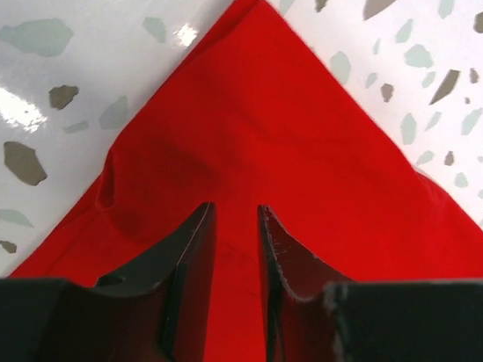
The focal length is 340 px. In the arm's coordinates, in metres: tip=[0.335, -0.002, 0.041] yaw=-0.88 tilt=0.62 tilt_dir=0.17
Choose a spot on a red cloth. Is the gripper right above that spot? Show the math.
Red cloth: pixel (252, 125)
Going straight down, the gripper lands at: (217, 183)
Offset right in the image ≈ 0.018 m
Offset up in the image ≈ 0.029 m
Image right, in the arm's axes = (cos(yaw), sin(yaw)) = (cos(-0.88), sin(-0.88)) = (0.637, -0.771)
Image up, in the arm's axes = (-sin(yaw), cos(yaw)) = (0.771, 0.637)
Move = offset right × image right + offset up × image up = 0.018 × (0.637, -0.771) + 0.029 × (0.771, 0.637) = (0.034, 0.005) m
New position = tip + move = (0.335, -0.002) + (0.034, 0.005) = (0.369, 0.003) m
Length of the move = √(0.034² + 0.005²) = 0.034 m
Lined up (within 0.02 m)? 0.034 ≥ 0.02, so no
